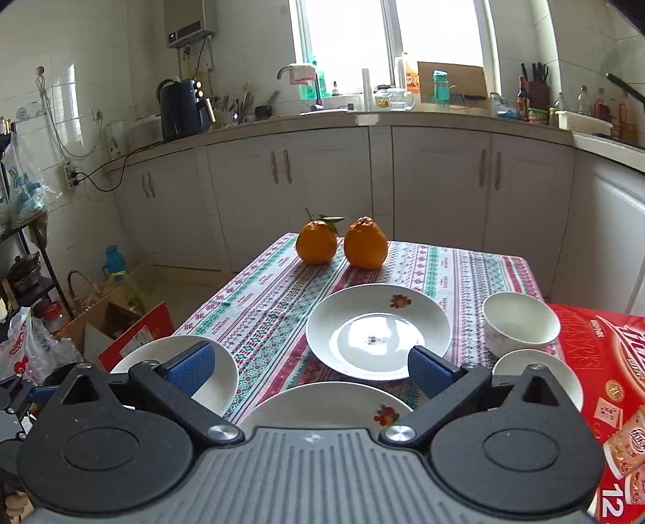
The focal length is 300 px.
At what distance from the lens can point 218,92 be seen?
5.068 feet

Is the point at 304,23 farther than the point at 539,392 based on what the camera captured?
Yes

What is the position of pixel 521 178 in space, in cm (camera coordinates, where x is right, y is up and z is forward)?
(78.9, 37.1, 89.0)

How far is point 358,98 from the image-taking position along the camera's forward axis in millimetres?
1387

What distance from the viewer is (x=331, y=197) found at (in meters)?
1.21

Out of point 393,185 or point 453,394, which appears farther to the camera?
point 393,185

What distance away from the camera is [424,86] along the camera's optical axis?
1.18 meters

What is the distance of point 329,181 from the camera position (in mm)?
1171

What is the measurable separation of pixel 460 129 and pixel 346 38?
97.4 centimetres

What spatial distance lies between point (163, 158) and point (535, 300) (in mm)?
1632

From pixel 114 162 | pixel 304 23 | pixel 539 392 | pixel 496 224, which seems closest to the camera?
pixel 539 392

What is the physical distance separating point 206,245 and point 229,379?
1.36 metres

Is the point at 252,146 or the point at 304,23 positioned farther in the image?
the point at 304,23

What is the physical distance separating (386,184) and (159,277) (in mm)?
1510

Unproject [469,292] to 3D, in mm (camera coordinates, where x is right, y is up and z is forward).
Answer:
(263, -25, 453)

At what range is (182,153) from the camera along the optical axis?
51.54 inches

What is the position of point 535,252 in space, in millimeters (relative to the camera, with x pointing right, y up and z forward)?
(933, 101, 996)

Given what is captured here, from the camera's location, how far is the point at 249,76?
4.772 feet

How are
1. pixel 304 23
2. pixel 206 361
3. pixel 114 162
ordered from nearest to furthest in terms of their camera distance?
pixel 206 361
pixel 304 23
pixel 114 162

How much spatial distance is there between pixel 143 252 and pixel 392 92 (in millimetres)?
1725

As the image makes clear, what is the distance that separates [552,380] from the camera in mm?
69

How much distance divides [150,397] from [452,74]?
164.9 centimetres

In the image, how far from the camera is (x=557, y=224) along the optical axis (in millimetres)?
901
